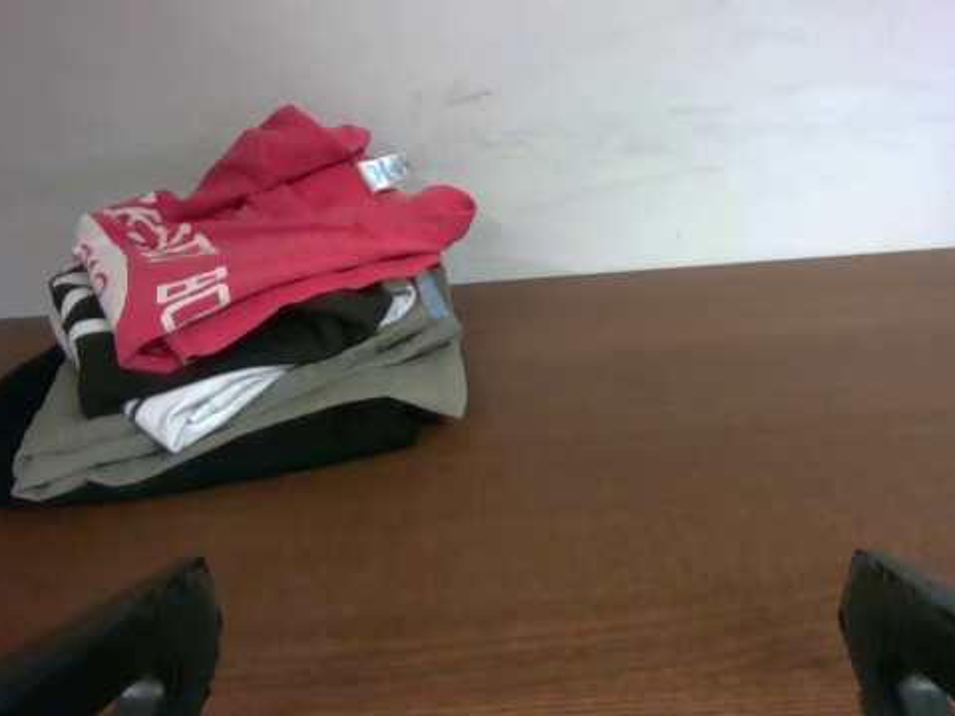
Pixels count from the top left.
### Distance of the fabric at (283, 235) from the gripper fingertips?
Approximately 39.7 centimetres.

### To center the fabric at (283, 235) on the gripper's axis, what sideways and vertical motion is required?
Left: 17.0 centimetres, down: 4.4 centimetres.

